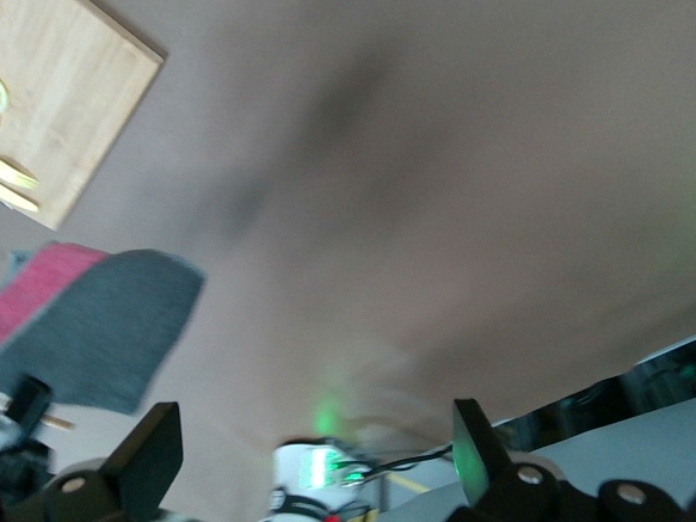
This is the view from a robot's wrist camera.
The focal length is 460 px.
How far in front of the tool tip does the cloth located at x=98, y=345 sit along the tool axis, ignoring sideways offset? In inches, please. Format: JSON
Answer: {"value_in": 8.2}
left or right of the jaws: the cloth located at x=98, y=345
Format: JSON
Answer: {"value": "left"}
